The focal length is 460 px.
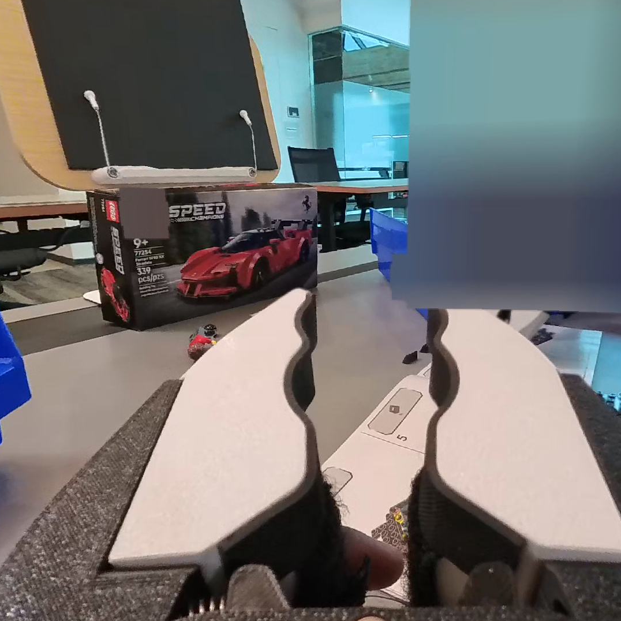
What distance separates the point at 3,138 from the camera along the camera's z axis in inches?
218.49

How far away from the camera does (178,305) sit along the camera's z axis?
54.6 centimetres

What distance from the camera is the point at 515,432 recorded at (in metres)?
0.076

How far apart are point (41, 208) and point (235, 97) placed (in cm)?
122.2

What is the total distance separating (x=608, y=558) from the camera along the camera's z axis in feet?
0.183

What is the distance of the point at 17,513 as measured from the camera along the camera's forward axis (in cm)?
25.0

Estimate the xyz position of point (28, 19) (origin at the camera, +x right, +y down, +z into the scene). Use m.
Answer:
(-0.286, -0.301, 0.544)

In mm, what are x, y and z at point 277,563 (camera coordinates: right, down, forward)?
(-4, 39, 71)

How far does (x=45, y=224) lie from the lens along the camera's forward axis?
3.006 m

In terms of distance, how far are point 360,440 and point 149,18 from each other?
60.2 centimetres

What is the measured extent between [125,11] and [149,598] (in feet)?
2.298

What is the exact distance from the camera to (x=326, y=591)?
160mm

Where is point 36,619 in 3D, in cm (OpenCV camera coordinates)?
(-3.2, 3.8, 6.0)

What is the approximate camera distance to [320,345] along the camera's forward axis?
0.455 meters

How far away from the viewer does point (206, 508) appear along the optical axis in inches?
2.79
